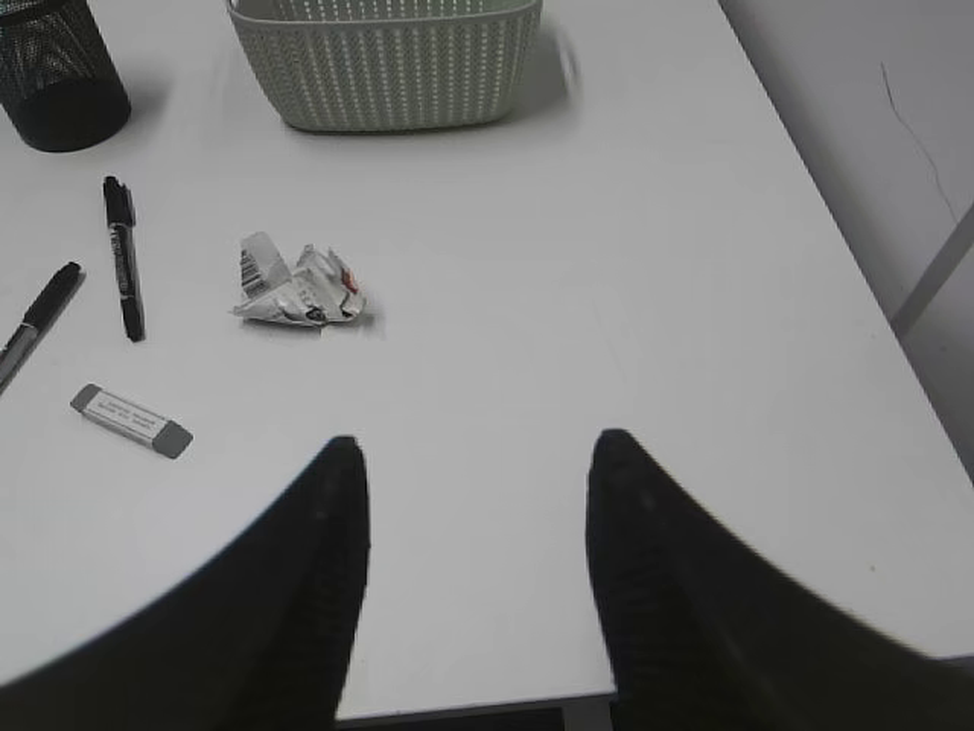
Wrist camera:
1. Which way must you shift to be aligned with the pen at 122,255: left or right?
Left.
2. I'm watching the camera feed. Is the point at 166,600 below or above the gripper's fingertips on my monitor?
Below.
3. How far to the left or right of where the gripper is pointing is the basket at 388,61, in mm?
50mm left.
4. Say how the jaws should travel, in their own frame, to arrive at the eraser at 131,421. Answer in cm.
16.6cm left, 11.4cm down, 21.9cm forward.
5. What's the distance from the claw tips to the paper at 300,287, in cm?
31.2cm.
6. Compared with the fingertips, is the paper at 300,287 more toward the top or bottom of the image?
Top.
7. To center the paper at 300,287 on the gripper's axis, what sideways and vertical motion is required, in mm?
95mm left, 72mm down.
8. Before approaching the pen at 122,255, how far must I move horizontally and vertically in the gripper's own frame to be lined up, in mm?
202mm left, 63mm down.
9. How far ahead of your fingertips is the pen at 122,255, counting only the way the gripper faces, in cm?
32.0cm.
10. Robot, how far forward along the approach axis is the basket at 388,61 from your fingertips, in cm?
39.1cm.
